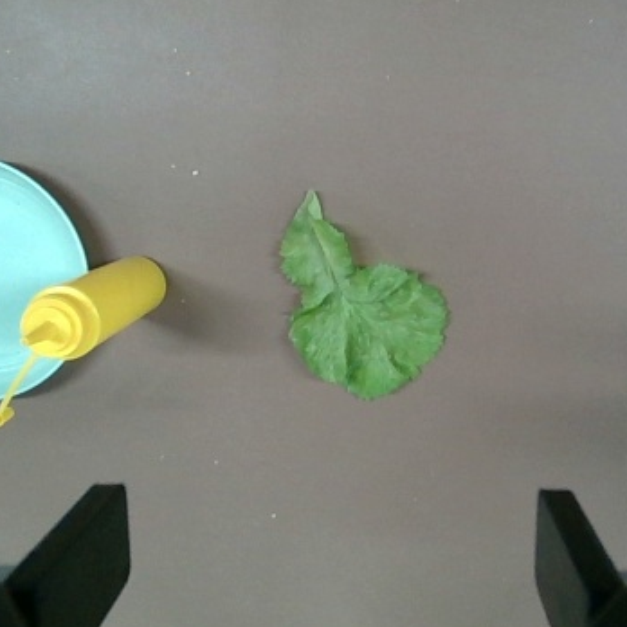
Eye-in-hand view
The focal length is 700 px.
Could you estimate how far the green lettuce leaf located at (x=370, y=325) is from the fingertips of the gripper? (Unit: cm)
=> 39.2 centimeters
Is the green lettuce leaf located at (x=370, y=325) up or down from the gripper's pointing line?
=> down
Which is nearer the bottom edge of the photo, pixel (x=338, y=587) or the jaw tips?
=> pixel (x=338, y=587)
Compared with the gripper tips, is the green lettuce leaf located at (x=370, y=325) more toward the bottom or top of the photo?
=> top
